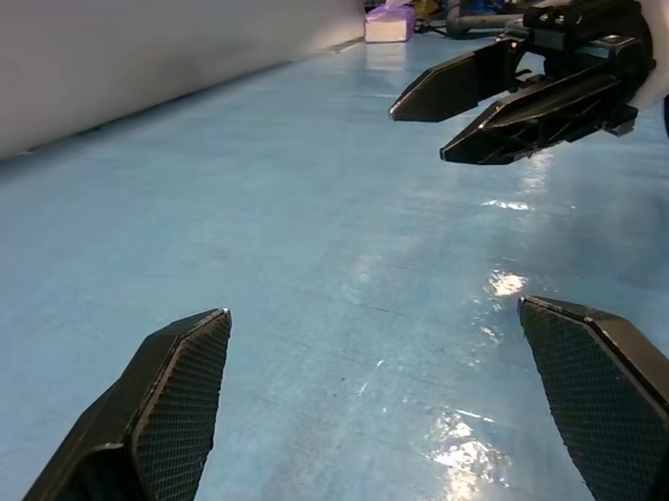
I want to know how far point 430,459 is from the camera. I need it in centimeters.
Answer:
14.9
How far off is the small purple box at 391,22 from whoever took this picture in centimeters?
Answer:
91.4
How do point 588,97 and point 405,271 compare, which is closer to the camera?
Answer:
point 588,97
